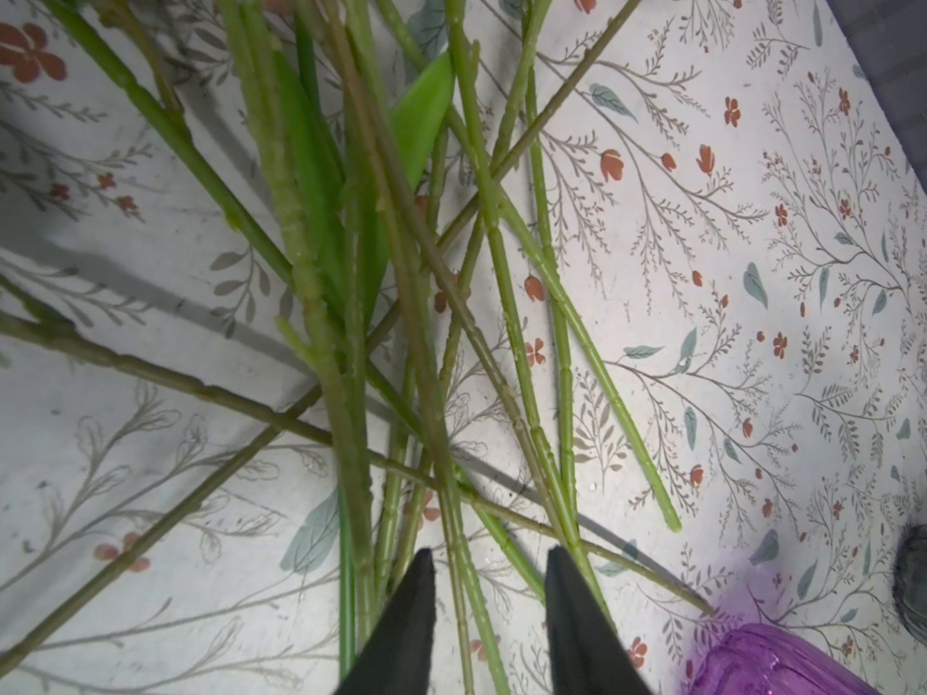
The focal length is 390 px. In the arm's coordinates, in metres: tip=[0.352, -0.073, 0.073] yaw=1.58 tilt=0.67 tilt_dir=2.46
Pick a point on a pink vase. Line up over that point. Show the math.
Pink vase: at (761, 662)
Spot straight below the gripper: (415, 500)
Gap right in the picture ≈ 0.182 m
Gap up in the picture ≈ -0.101 m
Picture right, in the arm's axes = (cos(yaw), sin(yaw)) = (cos(1.58), sin(1.58)) = (-0.009, 1.000)
Picture up, in the arm's axes = (-sin(yaw), cos(yaw)) = (-1.000, -0.009)
Move = gap right × picture right + gap up × picture up = 0.182 × (-0.009, 1.000) + (-0.101) × (-1.000, -0.009) = (0.099, 0.183) m
New position = tip + move = (0.352, -0.073) + (0.099, 0.183) = (0.451, 0.110) m
Length of the move = √(0.099² + 0.183²) = 0.208 m
Lined up before moving (within 0.02 m)? 0.208 ≥ 0.02, so no
